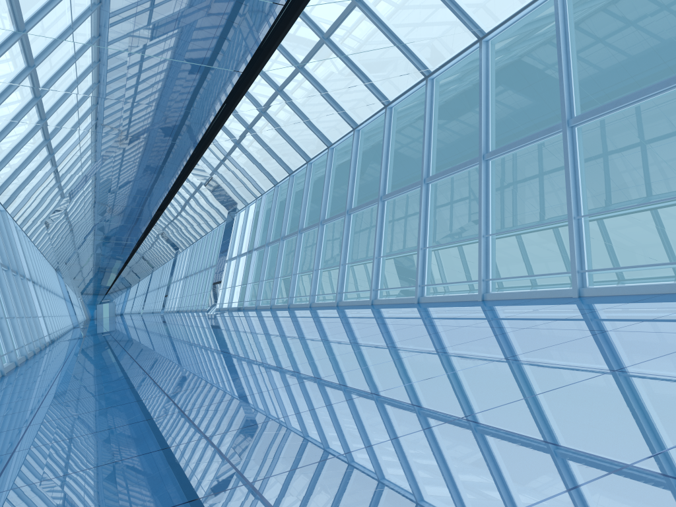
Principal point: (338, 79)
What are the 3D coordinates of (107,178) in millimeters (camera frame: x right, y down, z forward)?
(-5804, 2504, 14101)

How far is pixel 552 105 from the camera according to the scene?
51600 mm

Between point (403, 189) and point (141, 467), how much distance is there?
975 centimetres

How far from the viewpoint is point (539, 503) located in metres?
1.63

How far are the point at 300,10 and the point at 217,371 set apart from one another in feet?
12.7

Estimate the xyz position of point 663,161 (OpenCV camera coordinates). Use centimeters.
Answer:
(3033, 766, 5215)

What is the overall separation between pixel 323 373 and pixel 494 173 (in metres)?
43.3

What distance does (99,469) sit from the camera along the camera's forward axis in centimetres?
274

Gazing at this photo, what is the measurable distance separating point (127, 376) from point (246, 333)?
3783 mm

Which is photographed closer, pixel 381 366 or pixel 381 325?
pixel 381 366

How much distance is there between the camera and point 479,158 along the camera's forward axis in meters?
9.63

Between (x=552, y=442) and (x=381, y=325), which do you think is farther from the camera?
(x=381, y=325)

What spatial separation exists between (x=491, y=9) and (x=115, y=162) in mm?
8874

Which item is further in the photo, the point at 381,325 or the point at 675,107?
the point at 675,107

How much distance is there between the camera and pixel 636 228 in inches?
1937

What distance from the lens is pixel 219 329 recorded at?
12.1m

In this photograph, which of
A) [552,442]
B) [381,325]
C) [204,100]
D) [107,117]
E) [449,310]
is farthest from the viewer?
[107,117]

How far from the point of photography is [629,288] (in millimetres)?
6309

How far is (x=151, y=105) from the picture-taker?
9.14 m

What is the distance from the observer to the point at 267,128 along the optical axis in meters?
11.7

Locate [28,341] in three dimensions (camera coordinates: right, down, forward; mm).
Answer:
(-8006, 6775, 14437)

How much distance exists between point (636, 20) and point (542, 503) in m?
62.5

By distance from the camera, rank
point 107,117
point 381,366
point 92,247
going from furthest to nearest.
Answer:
point 92,247
point 107,117
point 381,366
